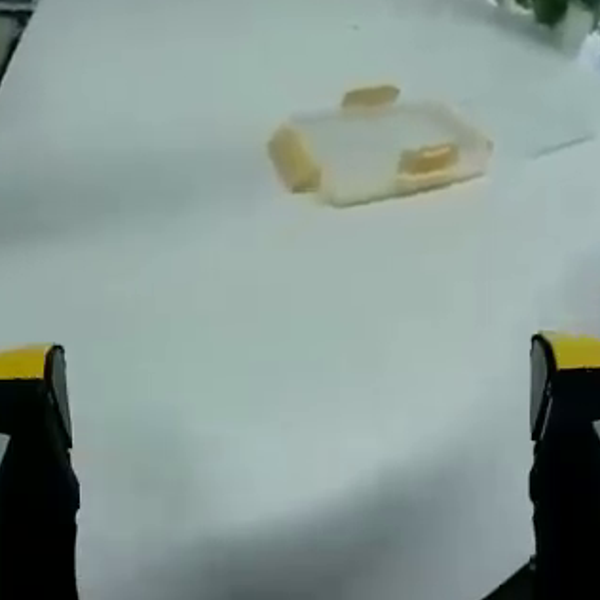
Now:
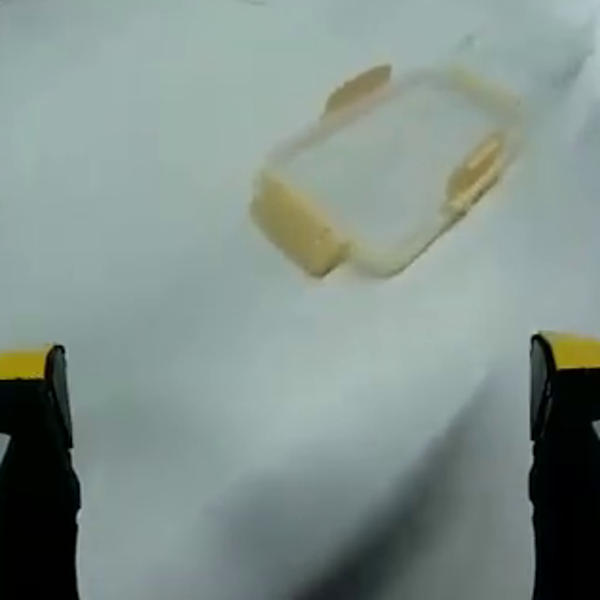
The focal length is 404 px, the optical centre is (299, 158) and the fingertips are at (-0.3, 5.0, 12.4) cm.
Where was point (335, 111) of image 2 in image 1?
[349, 106]
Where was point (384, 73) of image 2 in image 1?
[392, 93]
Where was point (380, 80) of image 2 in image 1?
[389, 97]
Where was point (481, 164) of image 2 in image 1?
[431, 159]
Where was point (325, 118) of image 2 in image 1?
[340, 108]
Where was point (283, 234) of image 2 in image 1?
[282, 161]
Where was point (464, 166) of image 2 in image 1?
[415, 153]
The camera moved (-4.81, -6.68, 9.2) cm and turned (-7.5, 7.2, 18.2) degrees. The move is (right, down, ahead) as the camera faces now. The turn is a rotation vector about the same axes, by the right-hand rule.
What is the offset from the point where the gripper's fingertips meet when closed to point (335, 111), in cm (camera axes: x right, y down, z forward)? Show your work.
Match in image 1: (349, 106)
Lens distortion: small
Without the rotation = (349, 106) rotated by (7.5, -7.2, -18.2) degrees = (272, 47)
Shift in y = 47 - 111 = -64 px
Pixels from centre = 47 - 158 = -111 px
Depth = (focal length × move down - pixels from centre × move ahead) / shift = (404 × (-6.68) - (-111) × 9.2) / (-64) = (-2698.72 - (-1021.2)) / (-64) = -1677.52 / (-64) = 26.2 cm
Right of the camera = (x - centre x) × depth / focal length = (335 - 299) × 26.2 / 404 = 2.3 cm
Down from the camera = (y - centre y) × depth / focal length = (111 - 158) × 26.2 / 404 = -3.0 cm
From the fingertips = (right, down, depth) - fingertips = (2.3, -3.0, 26.2) - (-0.3, 5.0, 12.4) = (2.6, -8.0, 13.8) cm
Between the fingers? no
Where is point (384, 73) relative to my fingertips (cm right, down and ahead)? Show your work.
Match in image 1: (392, 93)
Lens distortion: small
Without the rotation = (392, 93) rotated by (7.5, -7.2, -18.2) degrees = (309, 21)
Shift in x = 309 - 384 = -75 px
Pixels from centre = 309 - 299 = 10 px
Depth = (focal length × move right - pixels from centre × move ahead) / shift = (404 × (-4.81) - 10 × 9.2) / (-75) = (-1943.24 - 92) / (-75) = -2035.24 / (-75) = 27.1 cm
Right of the camera ≈ 5.9 cm
Down from the camera ≈ -5.9 cm
From the fingertips = (right, down, depth) - fingertips = (5.9, -5.9, 27.1) - (-0.3, 5.0, 12.4) = (6.2, -10.9, 14.7) cm
Between the fingers? no
